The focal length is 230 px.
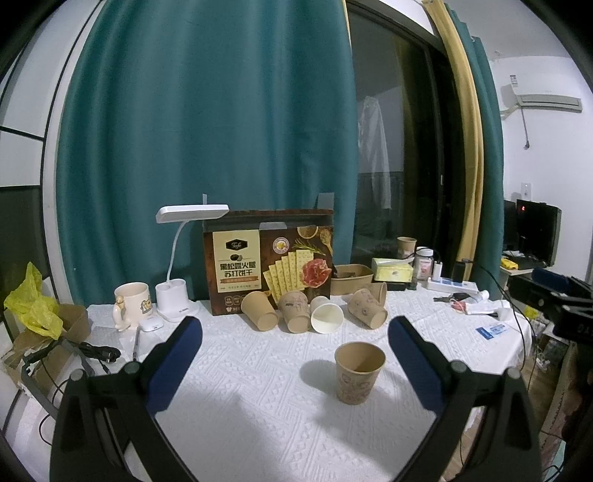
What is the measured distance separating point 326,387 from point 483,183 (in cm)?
123.2

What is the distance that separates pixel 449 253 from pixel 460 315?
2.447ft

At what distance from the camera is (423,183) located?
3.886ft

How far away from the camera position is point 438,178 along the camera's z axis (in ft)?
3.503

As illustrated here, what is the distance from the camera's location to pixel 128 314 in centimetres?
43.0

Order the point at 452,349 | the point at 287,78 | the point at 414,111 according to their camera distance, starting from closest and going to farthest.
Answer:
the point at 452,349 < the point at 287,78 < the point at 414,111

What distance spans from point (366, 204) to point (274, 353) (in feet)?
4.492

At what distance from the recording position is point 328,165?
0.642 meters

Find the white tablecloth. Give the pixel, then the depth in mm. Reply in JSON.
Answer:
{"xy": [259, 389], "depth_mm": 320}

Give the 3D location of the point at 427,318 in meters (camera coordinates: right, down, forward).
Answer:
(0.351, 0.173, 0.505)

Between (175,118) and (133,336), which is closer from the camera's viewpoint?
(133,336)

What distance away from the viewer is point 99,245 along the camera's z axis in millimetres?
492

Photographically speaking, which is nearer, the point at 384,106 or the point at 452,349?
the point at 452,349

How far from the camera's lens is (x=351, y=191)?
0.663 meters

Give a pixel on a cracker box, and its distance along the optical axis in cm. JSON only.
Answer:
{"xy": [269, 265], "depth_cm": 55.9}

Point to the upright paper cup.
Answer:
(358, 372)

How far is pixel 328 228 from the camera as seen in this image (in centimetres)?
59.2

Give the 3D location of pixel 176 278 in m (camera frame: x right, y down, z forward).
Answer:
(-0.344, 0.077, 0.608)

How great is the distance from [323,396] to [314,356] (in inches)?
4.10

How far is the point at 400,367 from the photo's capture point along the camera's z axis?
355mm
